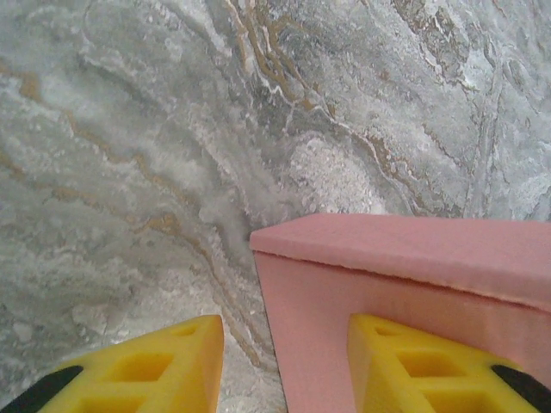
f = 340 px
**Length of the straight line joining point (x=504, y=234) and point (x=33, y=152) in cm? Number only.**
12.6

**Distance between point (x=426, y=348) and point (x=27, y=280) please
In cm, please. Number only.**
9.8

**Depth reading at point (x=426, y=348) in cm? Number only.**
7.0

**Okay, point (x=33, y=152) versus point (x=225, y=197): which one's closer to the camera?**
point (x=33, y=152)

**Say the depth of point (x=427, y=306). In cm, please. Number only.**
7.8

